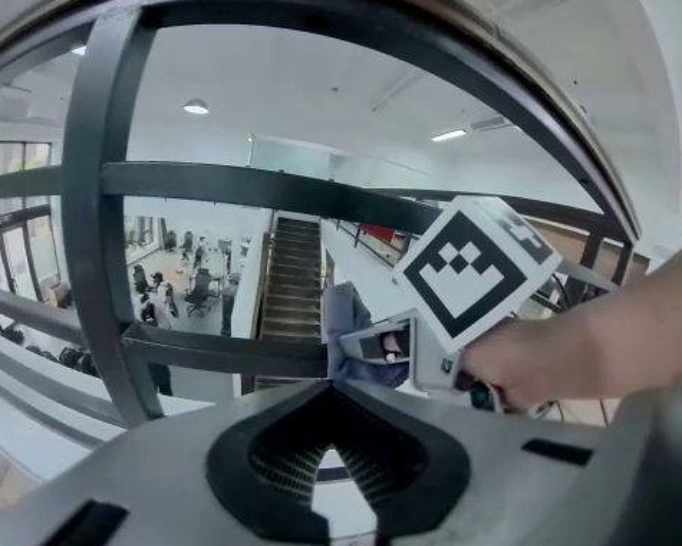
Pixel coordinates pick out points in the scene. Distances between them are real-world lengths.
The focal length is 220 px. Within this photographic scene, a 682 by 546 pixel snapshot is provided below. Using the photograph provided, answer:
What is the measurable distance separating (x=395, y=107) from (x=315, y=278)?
4783 millimetres

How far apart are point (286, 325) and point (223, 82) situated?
19.828ft

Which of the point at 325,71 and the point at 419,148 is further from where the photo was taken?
the point at 419,148

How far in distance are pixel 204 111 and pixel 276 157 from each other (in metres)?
3.292

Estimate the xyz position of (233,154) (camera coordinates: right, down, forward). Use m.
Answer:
(-2.991, -3.352, 5.217)

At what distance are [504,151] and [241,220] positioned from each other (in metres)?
7.256

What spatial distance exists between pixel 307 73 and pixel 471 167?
4.978 m

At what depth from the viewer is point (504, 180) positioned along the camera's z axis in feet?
14.372

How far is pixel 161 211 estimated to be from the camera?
5.002m

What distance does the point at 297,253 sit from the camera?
207.96 inches

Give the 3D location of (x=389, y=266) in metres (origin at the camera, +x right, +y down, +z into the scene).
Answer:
(0.522, -0.069, 2.287)

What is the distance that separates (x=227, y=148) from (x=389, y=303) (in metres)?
6.063

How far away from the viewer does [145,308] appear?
3164 mm

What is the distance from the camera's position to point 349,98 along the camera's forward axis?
16.034 feet

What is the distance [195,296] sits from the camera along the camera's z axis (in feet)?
17.404

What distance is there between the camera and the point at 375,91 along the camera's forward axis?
4.276 m

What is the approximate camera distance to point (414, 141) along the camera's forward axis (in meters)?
5.819

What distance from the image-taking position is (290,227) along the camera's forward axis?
224.66 inches

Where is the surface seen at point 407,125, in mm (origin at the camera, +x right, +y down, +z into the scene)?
(1957, -4266, 5475)
